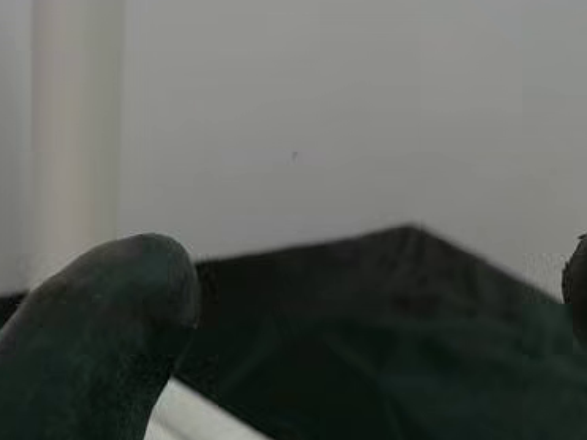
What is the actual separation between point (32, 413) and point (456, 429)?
437mm

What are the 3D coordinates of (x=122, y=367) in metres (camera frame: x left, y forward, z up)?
(0.019, 0.071, -0.016)

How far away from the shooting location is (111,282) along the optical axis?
7.9 cm

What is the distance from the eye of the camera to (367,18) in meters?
0.56

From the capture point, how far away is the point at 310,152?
0.56 meters

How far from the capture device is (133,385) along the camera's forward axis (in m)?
0.07

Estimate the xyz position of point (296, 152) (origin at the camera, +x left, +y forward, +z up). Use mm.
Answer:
(-4, 552, 57)

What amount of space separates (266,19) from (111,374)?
45.7 centimetres

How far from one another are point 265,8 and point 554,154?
0.50 m

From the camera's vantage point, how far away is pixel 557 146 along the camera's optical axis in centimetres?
82.0

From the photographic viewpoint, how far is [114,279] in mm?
79

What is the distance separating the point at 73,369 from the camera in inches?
2.57

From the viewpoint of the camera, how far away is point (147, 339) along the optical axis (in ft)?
0.26

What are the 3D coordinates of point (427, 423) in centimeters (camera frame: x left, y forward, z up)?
(-9.7, 45.4, -14.6)

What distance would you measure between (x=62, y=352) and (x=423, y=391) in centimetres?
45.3

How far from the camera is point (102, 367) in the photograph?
6.8 cm
